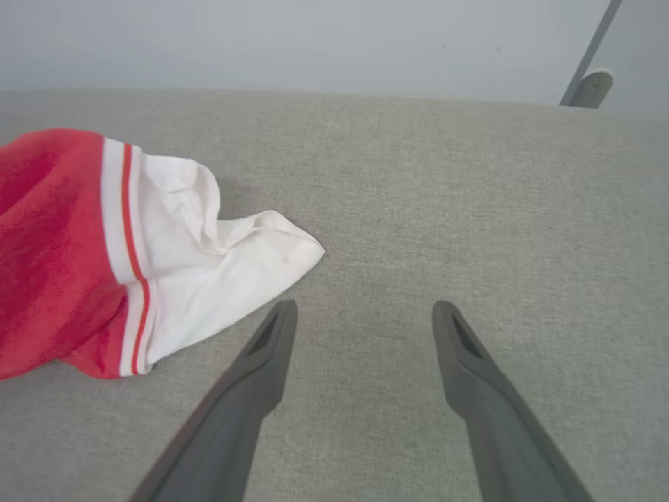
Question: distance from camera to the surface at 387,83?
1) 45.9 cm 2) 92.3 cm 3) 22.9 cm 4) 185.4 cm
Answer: 1

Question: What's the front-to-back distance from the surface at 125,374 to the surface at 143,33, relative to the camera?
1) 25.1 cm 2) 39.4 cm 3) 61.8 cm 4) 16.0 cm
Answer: 1

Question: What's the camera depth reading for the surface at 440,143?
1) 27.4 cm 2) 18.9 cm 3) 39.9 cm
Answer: 1

